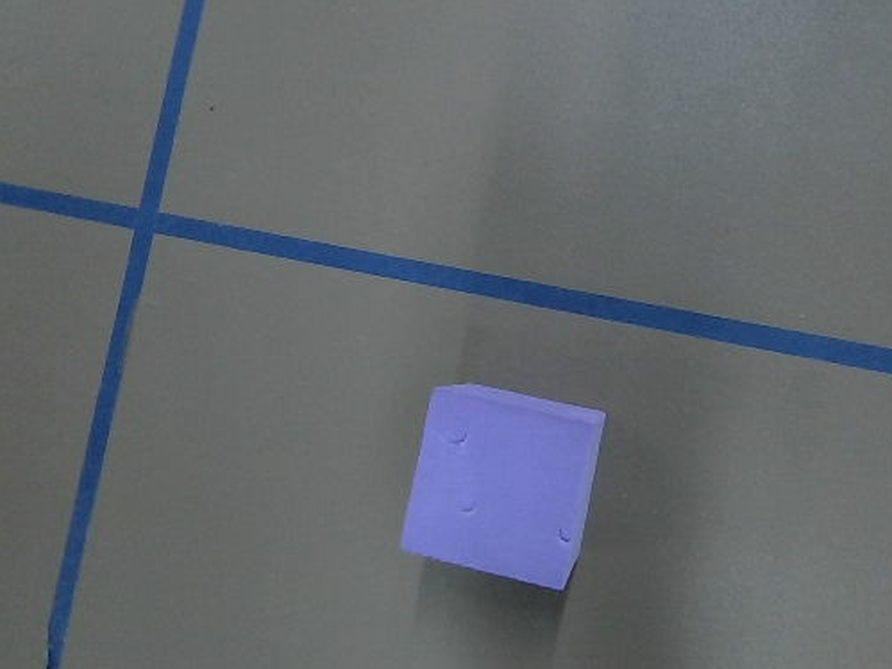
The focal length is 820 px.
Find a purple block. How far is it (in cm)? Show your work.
Position in the image: (508, 460)
Edges: (418, 465), (587, 502)
Span in the image = √((587 − 418)² + (502 − 465)²) = 173 px
Actual span ≈ 6.2 cm
Depth = focal length × actual span ÷ span in the image = 820 × 6.2 ÷ 173 = 29.4 cm
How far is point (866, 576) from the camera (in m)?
0.330
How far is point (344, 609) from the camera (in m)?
0.361
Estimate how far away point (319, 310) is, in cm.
37.1
